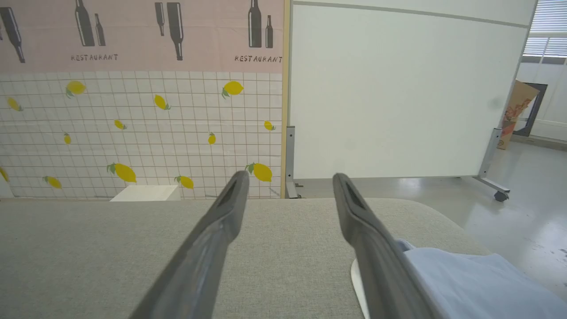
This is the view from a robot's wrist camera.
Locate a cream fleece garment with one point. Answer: There isn't a cream fleece garment in this view.
Where in the image do you see the white rolling panel, and how far from the camera (in centimetres)? Answer: [398, 98], 104.9 centimetres
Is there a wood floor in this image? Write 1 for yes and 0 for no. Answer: 0
